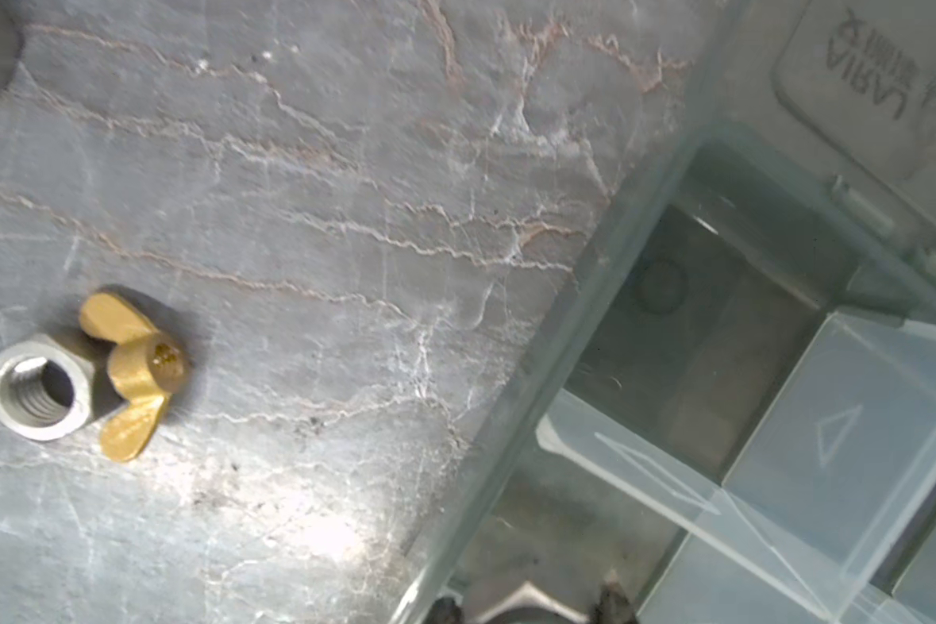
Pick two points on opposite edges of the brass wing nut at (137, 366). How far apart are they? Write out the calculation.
Physical size ≈ 3.3 cm
Edges: (127, 302), (150, 438)
Apparent size = sqrt((150 - 127)^2 + (438 - 302)^2) = 138 px
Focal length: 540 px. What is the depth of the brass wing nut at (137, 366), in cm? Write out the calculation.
Distance = focal length * physical size / apparent size = 540 * 3.3 / 138 = 12.9 cm
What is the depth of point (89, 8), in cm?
12.9
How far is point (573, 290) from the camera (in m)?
0.150
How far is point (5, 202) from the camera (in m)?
0.134
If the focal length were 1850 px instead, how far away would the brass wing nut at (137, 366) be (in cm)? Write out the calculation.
Distance = focal length * physical size / apparent size = 1850 * 3.3 / 138 = 44.2 cm
